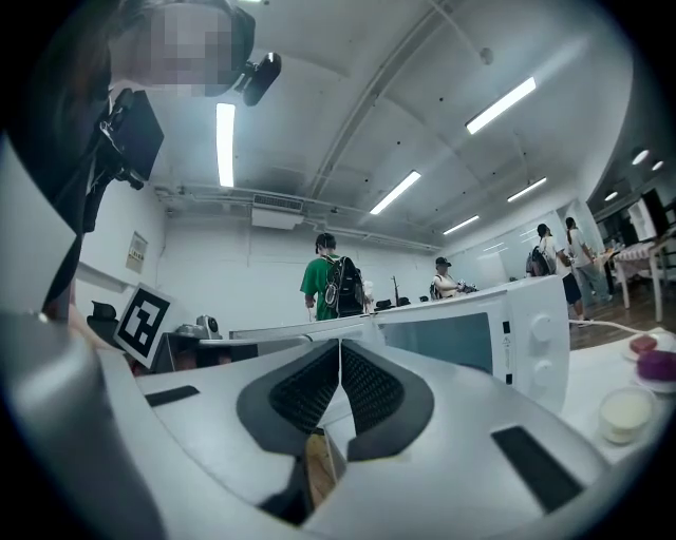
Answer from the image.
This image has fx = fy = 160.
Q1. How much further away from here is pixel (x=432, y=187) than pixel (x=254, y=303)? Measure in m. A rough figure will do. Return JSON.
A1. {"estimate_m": 0.8}

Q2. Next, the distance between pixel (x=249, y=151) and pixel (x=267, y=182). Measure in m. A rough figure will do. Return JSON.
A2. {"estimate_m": 0.7}

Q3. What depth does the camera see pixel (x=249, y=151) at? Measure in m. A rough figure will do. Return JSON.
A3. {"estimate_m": 2.0}

